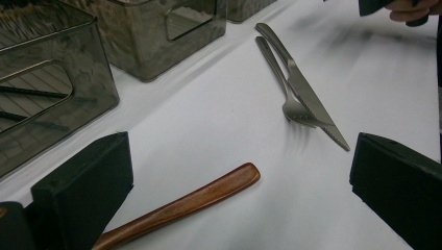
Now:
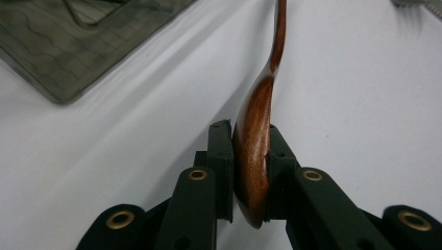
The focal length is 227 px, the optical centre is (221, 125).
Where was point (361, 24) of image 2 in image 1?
[251, 139]
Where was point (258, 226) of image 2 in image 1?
out of view
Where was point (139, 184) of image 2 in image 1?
out of view
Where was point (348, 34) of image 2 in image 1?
[236, 151]
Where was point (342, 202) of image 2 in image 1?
on the gripper
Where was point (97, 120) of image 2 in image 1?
out of view
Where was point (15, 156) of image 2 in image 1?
out of view
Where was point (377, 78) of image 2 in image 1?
[254, 200]
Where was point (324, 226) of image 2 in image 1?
on the gripper
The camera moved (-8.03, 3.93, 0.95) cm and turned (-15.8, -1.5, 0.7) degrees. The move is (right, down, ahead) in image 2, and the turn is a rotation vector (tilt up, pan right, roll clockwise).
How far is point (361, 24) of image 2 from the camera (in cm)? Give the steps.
Same point in image 1: (251, 139)
Lens distortion: small
Without the rotation = (251, 139) rotated by (15.8, 1.5, -0.7) degrees = (258, 75)
Parallax in x = 258 − 361 = -103 px
Pixels from centre = 258 − 221 = 37 px
Depth = (focal length × move right − pixels from centre × move ahead) / parallax = (227 × (-8.03) − 37 × 0.95) / (-103) = (-1822.81 − 35.15) / (-103) = -1857.96 / (-103) = 18.0 cm
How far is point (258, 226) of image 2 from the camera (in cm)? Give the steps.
Same point in image 1: out of view, so can't triangulate
Depth ≈ 7.9 cm
